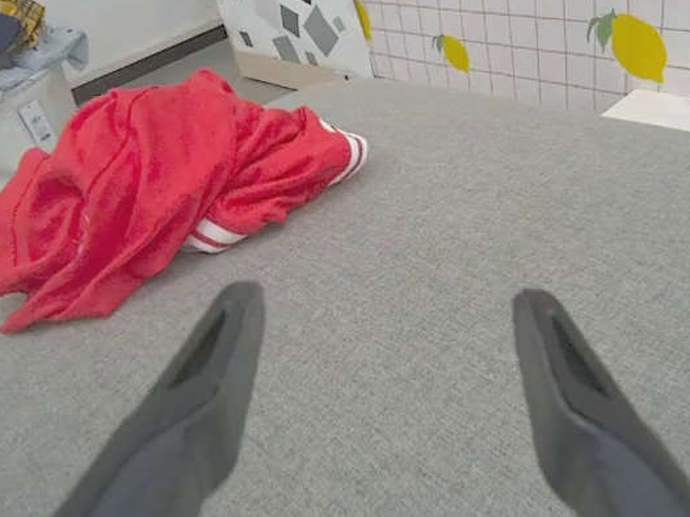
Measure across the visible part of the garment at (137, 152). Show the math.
Actual span ≈ 9.9 cm
Endpoints: (106, 93), (188, 248)
Apparent span = √((188 − 106)² + (248 − 93)²) = 175 px
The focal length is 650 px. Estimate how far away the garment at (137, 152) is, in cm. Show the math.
Depth = focal length × actual span / apparent span = 650 × 9.9 / 175 = 36.8 cm
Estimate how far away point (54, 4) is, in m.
1.84
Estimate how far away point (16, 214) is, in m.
0.37
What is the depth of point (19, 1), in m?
1.33
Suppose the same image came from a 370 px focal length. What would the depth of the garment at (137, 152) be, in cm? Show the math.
Depth = focal length × actual span / apparent span = 370 × 9.9 / 175 = 20.9 cm
